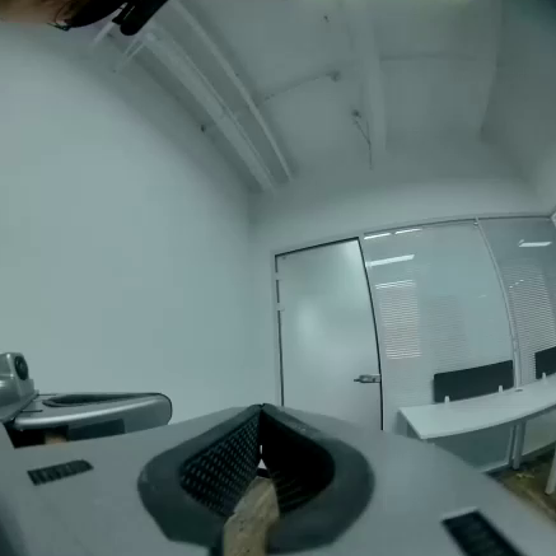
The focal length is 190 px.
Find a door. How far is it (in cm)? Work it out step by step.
Pixel: (325, 344)
Endpoints: (277, 338), (375, 332)
Apparent size = sqrt((375 - 277)^2 + (338 - 332)^2) = 98 px
True size ≈ 88.4 cm
Distance = focal length * true size / apparent size = 190 * 88.4 / 98 = 171.4 cm
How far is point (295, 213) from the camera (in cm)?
203.9
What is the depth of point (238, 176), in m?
2.159
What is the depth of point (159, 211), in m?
1.070
